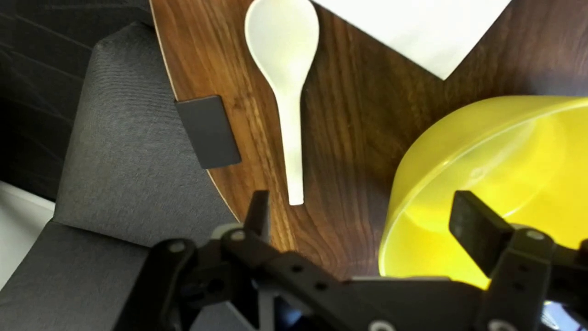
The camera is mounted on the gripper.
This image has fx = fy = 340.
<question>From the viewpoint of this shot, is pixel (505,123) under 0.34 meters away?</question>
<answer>Yep.</answer>
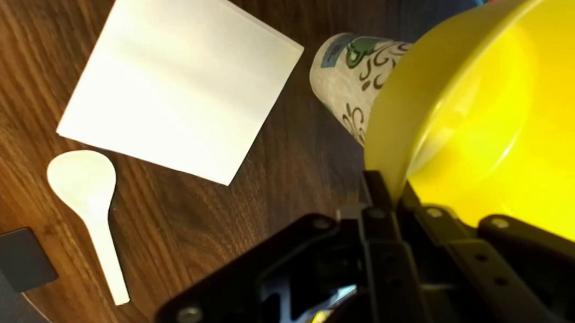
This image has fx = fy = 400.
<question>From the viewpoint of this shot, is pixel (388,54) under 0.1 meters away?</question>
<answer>Nope.</answer>
